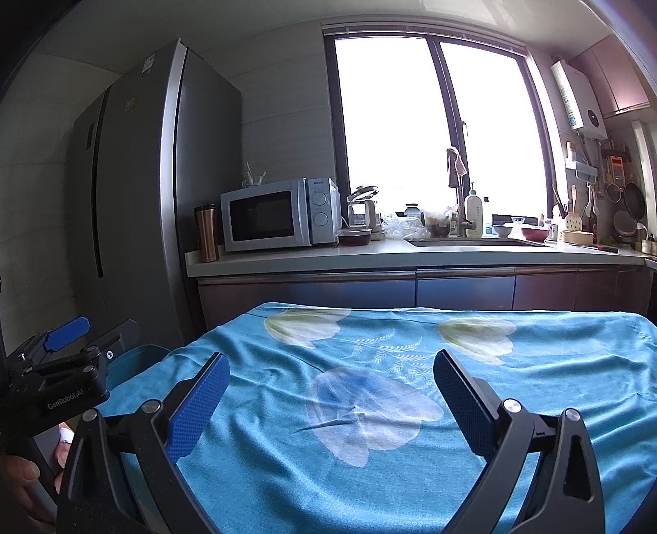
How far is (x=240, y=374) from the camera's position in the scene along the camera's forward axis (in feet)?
0.98

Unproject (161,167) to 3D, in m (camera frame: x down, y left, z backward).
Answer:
(-0.382, 0.552, -0.624)

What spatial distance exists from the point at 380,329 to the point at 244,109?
1.39 m

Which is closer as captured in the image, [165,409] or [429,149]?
[165,409]

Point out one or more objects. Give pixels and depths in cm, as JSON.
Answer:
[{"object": "wrinkled blue tablecloth", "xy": [288, 473], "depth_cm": 15.1}]

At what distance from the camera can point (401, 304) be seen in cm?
70.3

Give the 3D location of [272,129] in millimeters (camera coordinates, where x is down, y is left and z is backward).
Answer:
(-827, 308, -1137)

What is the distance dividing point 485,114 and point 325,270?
55.40 inches

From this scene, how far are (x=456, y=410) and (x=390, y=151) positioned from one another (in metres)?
1.39

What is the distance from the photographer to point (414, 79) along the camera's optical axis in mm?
1055

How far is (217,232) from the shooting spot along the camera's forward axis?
0.82m

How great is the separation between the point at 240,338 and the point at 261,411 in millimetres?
179

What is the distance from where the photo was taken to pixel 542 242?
884mm

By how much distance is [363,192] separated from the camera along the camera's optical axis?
1.09 meters

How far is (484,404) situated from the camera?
0.07 meters

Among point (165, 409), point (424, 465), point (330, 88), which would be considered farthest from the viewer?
point (330, 88)

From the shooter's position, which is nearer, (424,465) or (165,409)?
(165,409)

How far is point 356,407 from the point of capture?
23.5 cm
